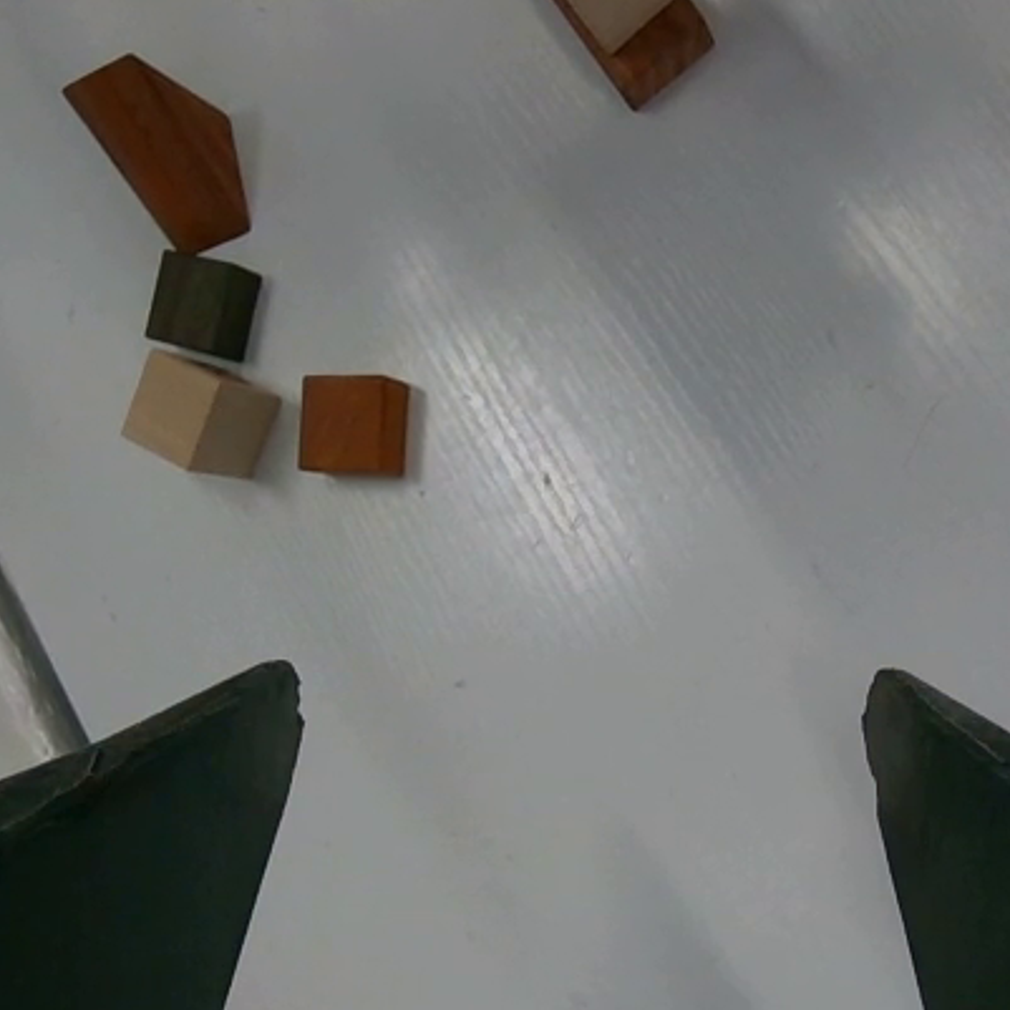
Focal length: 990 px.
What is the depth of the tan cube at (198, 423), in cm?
29.5
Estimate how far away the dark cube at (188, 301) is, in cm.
32.7
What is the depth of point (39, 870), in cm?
8.4
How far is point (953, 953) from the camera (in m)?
0.110
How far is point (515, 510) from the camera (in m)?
0.297
